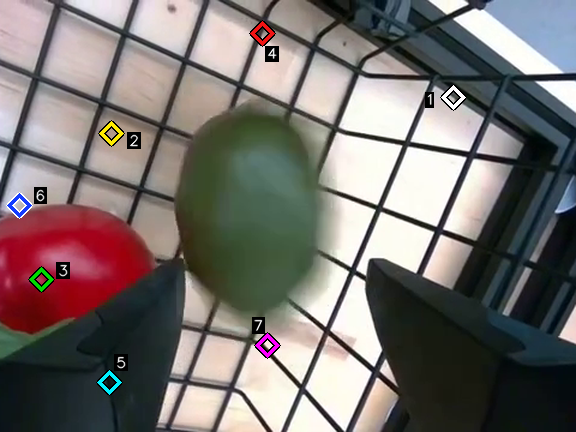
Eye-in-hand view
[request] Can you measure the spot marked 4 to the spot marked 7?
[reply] Somewhere around 5.9 inches.
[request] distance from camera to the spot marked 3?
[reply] 4.1 inches, roughly.
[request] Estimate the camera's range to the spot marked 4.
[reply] It's roughly 6.7 inches from the lens.
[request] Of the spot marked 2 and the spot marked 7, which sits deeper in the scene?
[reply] I'd go with the spot marked 7.
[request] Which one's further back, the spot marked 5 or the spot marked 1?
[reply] The farther one is the spot marked 1.
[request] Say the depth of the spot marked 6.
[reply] The spot marked 6 sits about 5.8 inches away.
